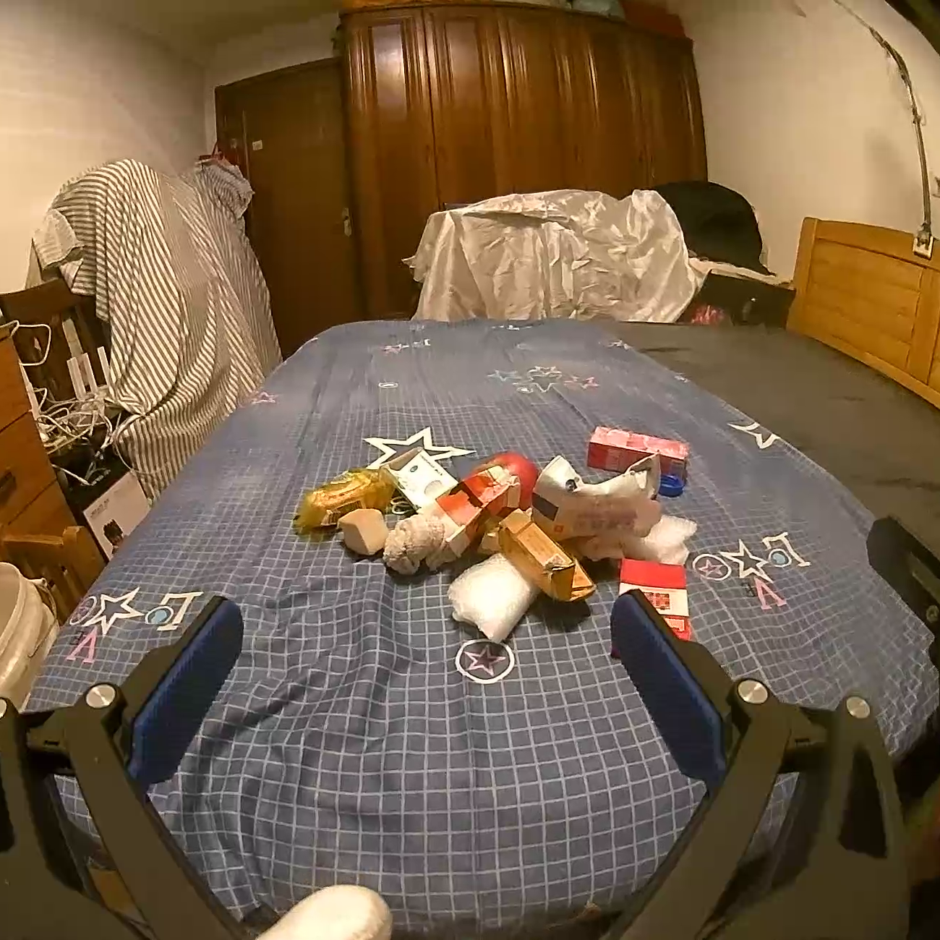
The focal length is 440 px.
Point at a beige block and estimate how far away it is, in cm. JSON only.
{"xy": [365, 532], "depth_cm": 36.0}
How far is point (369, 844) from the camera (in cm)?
16.5
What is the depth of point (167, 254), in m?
1.107
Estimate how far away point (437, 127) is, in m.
1.560
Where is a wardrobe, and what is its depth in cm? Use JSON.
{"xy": [526, 145], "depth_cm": 159.9}
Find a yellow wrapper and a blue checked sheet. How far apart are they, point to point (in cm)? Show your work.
Yellow wrapper: at (342, 496), depth ≈ 40.9 cm
Blue checked sheet: at (353, 724), depth ≈ 23.1 cm
Gap across the image ≈ 13.4 cm
Depth gap = 40.9 - 23.1 = 17.8 cm
Distance = sqrt(gap across the image^2 + depth gap^2) = sqrt(13.4^2 + 17.8^2) = 22.3 cm
